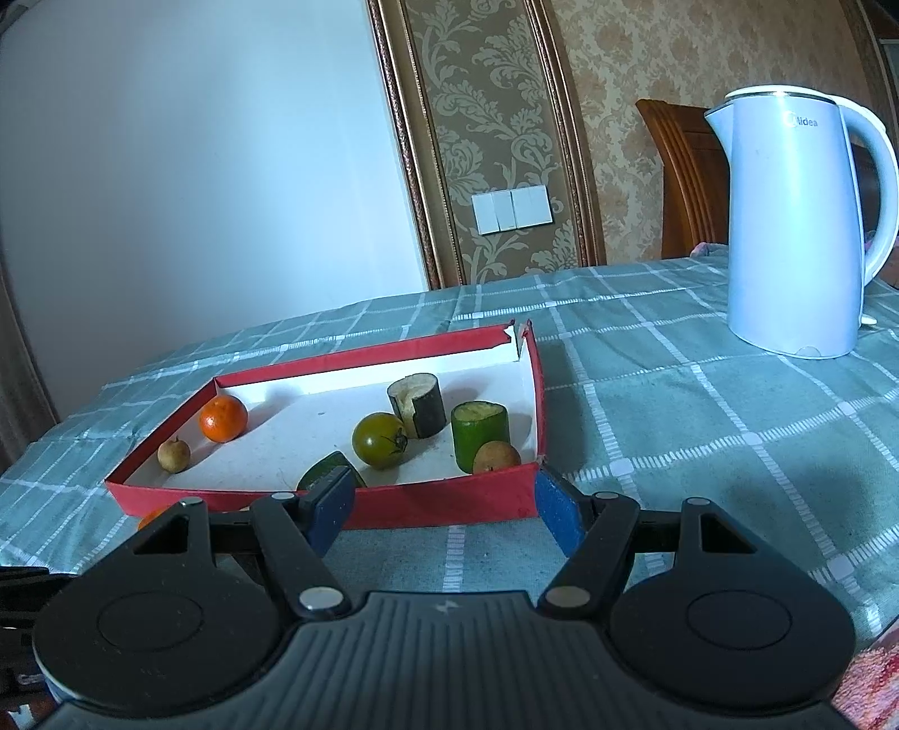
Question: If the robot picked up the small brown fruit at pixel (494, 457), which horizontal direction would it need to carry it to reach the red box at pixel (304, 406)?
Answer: left

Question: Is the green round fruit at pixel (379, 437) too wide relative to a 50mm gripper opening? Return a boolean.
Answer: false

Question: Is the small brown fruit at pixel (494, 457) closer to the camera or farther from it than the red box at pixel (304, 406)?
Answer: closer

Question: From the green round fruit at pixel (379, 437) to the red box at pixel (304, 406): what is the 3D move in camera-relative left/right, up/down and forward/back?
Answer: left 87mm, up 9mm, forward 111mm

